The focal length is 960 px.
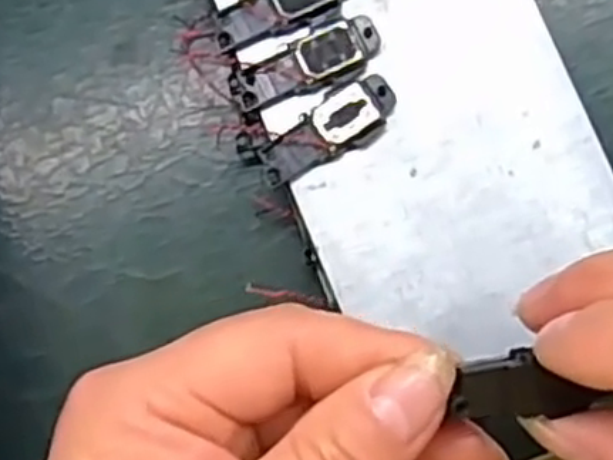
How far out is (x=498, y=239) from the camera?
24.8cm

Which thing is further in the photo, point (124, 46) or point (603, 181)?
point (124, 46)

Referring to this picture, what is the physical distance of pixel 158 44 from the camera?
27.5 centimetres

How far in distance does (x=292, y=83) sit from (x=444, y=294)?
6.8 cm

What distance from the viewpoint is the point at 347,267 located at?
0.247 meters

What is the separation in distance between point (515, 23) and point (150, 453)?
0.152m

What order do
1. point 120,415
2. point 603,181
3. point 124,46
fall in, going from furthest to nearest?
point 124,46
point 603,181
point 120,415

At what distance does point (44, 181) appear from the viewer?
267 millimetres

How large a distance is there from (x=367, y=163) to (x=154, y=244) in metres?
0.064

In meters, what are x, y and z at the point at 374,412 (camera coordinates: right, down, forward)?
(0.013, 0.035, 0.183)

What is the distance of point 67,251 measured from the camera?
0.264 meters

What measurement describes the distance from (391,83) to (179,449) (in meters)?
0.120

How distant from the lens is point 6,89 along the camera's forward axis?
273 millimetres

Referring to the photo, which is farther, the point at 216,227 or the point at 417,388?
the point at 216,227

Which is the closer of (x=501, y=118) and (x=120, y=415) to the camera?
(x=120, y=415)

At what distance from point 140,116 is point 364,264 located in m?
0.078

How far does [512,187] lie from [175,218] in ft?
0.302

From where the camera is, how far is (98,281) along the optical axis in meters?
0.263

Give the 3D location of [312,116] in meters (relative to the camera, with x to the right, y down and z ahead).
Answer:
(0.001, -0.029, 0.250)

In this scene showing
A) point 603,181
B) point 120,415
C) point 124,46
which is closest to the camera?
point 120,415

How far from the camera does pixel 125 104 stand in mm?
272

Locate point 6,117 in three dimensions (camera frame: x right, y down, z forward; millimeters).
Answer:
(-85, -32, 271)

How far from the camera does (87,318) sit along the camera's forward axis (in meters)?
0.262
